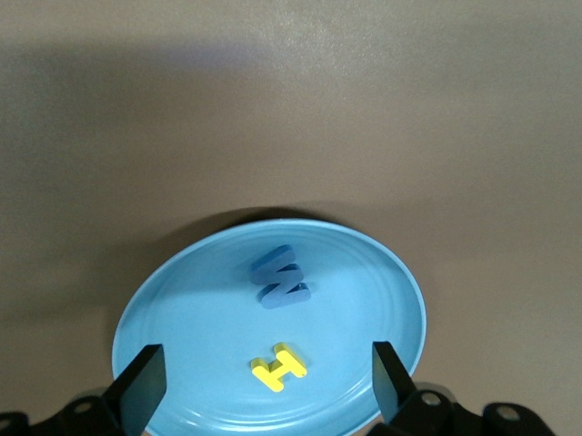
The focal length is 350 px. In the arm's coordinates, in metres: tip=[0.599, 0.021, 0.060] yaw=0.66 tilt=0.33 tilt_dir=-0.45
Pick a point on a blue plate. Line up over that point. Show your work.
Blue plate: at (183, 301)
Going straight down, the gripper lands at: (260, 281)
Gap right in the picture ≈ -0.047 m
Gap up in the picture ≈ -0.010 m
Picture right, in the arm's axes = (cos(yaw), sin(yaw)) = (cos(0.66), sin(0.66)) = (0.790, 0.613)
Picture up, in the arm's axes = (-sin(yaw), cos(yaw)) = (-0.613, 0.790)
Move = gap right × picture right + gap up × picture up = -0.047 × (0.790, 0.613) + (-0.010) × (-0.613, 0.790) = (-0.031, -0.037) m
Goal = tip + move = (0.599, 0.021) + (-0.031, -0.037) = (0.568, -0.016) m
Length of the move = √((-0.031)² + (-0.037)²) = 0.048 m
Lined up to begin with (within 0.02 m)? 0.048 ≥ 0.02, so no
